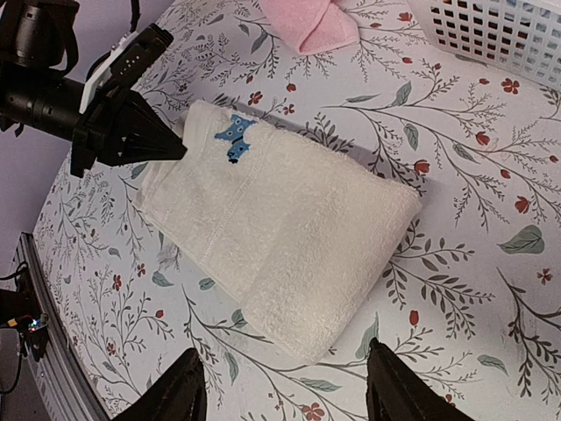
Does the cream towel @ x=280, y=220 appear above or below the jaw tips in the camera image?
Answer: above
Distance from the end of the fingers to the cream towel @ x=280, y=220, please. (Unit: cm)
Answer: 12.5 cm
